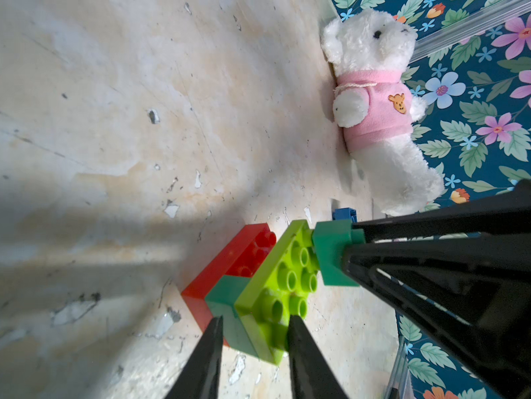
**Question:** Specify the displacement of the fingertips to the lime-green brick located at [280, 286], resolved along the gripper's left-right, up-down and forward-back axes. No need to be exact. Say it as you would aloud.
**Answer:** Right by one centimetre; up by two centimetres; forward by zero centimetres

